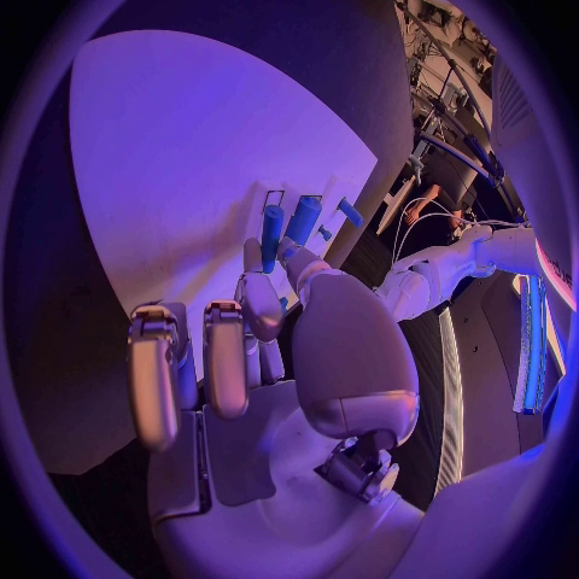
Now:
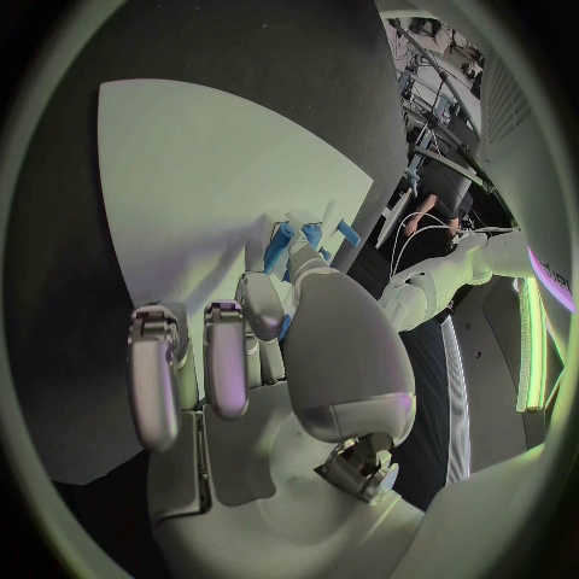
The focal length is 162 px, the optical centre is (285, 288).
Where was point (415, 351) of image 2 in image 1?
[413, 341]
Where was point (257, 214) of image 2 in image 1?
[250, 180]
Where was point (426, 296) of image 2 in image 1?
[429, 284]
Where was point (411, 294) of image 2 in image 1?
[414, 282]
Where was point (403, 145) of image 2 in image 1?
[409, 128]
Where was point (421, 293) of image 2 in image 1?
[425, 282]
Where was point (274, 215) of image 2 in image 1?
[268, 183]
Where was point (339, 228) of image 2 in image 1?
[340, 207]
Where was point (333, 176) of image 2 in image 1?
[335, 148]
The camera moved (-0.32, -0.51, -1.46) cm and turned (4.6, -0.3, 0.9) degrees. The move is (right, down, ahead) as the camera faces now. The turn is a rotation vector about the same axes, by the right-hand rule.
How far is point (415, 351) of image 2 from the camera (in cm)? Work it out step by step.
Same point in image 1: (413, 341)
Lens distortion: too large to triangulate
Estimated depth ~ 139.1 cm
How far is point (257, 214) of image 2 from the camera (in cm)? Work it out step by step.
Same point in image 1: (250, 180)
Lens distortion: too large to triangulate
Estimated depth ~ 12.6 cm
